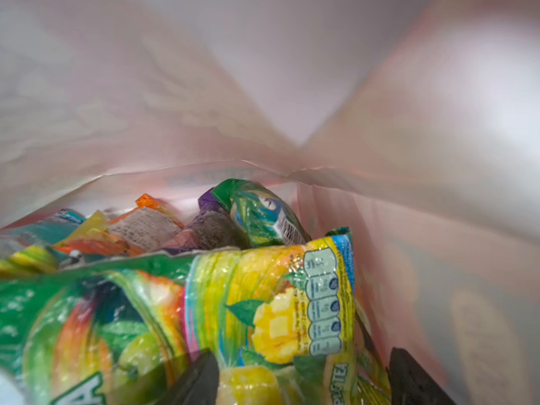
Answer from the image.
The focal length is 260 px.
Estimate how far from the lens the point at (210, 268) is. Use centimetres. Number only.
8.6
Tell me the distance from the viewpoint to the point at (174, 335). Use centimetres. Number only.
8.4
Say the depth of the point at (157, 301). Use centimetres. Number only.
8.3
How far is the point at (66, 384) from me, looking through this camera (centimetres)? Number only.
7.5
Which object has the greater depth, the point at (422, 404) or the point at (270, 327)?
point at (270, 327)
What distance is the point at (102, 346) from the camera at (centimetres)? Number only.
7.8
